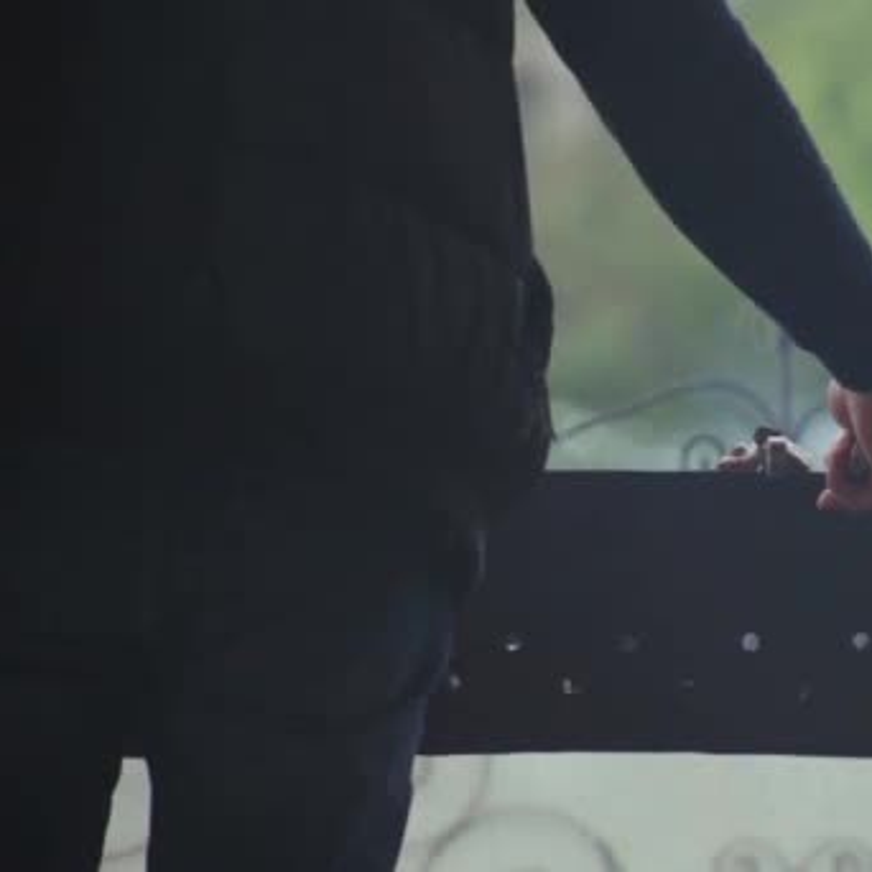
viewer distance to the meat chunk at (766, 455) (m): 1.768
the spot at (26, 421) distance from viewpoint (m): 0.955
nearer to lens (the spot at (218, 587) / the spot at (544, 651)): spot at (218, 587)
camera-to-spot at (432, 595) distance (m): 1.012
point-to-point distance the meat chunk at (766, 455)–the spot at (432, 595) (m): 0.770
